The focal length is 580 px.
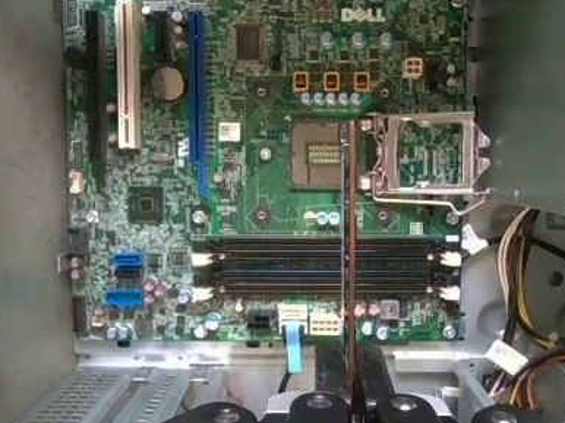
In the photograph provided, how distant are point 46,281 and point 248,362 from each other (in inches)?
5.39

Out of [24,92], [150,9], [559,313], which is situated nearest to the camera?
[24,92]

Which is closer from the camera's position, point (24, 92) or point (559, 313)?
point (24, 92)

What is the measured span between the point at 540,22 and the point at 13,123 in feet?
0.87

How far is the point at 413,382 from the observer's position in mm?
379

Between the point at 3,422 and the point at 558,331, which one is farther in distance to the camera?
the point at 558,331

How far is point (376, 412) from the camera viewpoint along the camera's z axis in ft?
0.39

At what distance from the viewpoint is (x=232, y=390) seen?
1.271 ft

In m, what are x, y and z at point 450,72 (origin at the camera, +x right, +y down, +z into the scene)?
(0.099, -0.082, 0.337)

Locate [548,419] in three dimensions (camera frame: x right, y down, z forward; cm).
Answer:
(5.2, 4.1, 11.1)

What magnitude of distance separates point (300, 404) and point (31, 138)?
0.26 meters

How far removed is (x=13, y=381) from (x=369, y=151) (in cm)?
23.5

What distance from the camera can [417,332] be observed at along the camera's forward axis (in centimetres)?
36.4

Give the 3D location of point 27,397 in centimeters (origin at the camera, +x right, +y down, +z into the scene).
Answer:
(-13.9, 10.2, 31.9)

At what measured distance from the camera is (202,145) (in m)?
0.35

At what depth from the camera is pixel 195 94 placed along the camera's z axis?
34.8 cm

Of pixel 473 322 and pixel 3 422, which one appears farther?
pixel 473 322

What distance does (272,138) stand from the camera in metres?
0.36

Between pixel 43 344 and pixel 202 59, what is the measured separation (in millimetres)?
191

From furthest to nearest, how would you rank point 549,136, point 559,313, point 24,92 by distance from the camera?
point 559,313 → point 24,92 → point 549,136

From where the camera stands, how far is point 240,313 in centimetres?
36.6

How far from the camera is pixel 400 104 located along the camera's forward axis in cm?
35.1

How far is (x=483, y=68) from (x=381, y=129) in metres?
0.07
